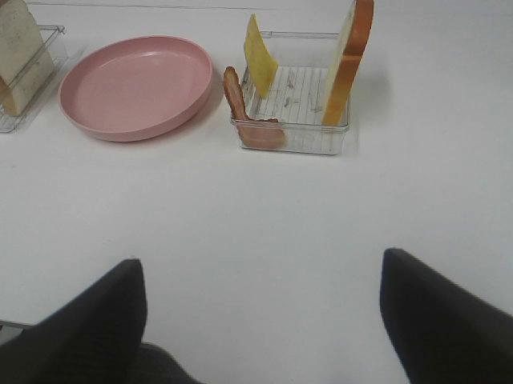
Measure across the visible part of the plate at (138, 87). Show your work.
Physical size ~ 19.9 cm
Edge pixels: (61, 108), (211, 70)
Apparent size = sqrt((211 - 61)**2 + (108 - 70)**2) = 155 px
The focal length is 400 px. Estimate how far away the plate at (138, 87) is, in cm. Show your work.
Distance from the camera = focal length * physical size / apparent size = 400 * 19.9 / 155 = 51.4 cm
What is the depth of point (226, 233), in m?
0.408
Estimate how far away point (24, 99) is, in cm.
55.4
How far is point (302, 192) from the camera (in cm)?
43.6
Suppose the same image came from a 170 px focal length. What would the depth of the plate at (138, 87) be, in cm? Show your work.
Distance from the camera = focal length * physical size / apparent size = 170 * 19.9 / 155 = 21.8 cm
